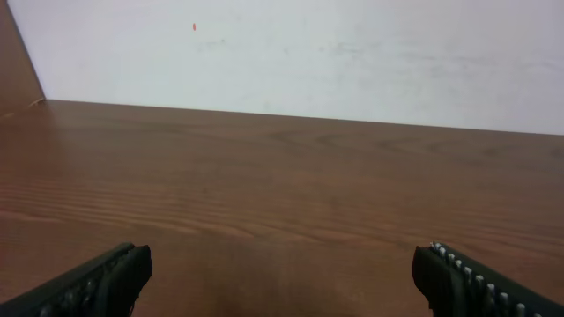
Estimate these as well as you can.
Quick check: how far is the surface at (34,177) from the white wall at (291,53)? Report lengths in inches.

17.8 inches

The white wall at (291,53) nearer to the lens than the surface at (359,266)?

No

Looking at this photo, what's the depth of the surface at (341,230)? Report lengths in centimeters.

33.6 centimeters

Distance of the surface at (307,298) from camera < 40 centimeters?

Yes

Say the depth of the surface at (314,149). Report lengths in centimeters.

49.7 centimeters

